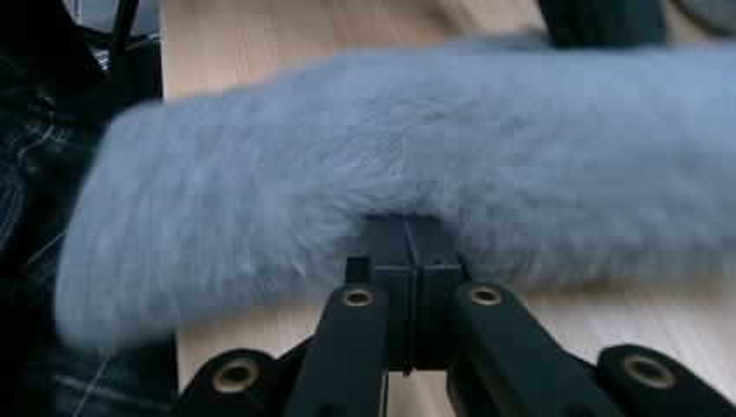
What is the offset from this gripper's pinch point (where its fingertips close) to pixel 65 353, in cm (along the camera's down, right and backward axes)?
(6.5, -15.7, -7.1)

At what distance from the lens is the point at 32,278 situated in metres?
0.195

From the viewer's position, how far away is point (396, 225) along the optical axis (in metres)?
0.092

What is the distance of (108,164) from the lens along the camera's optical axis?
12.7 cm

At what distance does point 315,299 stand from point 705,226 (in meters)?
0.098

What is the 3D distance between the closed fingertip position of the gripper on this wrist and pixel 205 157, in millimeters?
61

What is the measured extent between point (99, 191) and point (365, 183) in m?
0.085

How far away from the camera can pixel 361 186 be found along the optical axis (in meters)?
0.096

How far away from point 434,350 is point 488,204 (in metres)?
0.037

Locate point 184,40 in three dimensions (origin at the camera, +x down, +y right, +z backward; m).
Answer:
(-0.083, -0.091, -0.187)

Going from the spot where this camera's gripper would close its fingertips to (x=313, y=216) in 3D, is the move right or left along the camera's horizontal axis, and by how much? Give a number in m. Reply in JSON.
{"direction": "left", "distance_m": 0.023}

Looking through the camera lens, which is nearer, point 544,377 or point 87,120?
point 544,377

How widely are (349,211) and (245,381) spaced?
5.0 centimetres

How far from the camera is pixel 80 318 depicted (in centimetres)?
9.8

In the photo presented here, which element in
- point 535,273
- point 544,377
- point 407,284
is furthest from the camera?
point 535,273

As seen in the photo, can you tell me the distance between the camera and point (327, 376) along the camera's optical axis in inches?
1.99

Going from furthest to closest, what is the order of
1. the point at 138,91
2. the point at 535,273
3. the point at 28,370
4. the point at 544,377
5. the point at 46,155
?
the point at 138,91
the point at 46,155
the point at 28,370
the point at 535,273
the point at 544,377

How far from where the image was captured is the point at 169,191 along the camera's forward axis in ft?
0.356

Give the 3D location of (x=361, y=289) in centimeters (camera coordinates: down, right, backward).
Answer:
(1.5, -0.1, -6.9)

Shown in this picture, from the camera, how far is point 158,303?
0.320ft

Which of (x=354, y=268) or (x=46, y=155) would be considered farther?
(x=46, y=155)

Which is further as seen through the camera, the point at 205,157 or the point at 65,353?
the point at 65,353

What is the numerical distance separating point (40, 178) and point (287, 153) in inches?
8.02

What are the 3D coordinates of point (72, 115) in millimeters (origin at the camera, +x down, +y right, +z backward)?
(-62, -198, -251)

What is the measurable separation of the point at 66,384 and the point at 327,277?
6.59 inches

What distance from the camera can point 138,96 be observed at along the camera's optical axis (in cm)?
27.0

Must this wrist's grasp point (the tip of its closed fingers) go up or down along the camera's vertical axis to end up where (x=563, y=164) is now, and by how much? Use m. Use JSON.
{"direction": "up", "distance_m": 0.019}
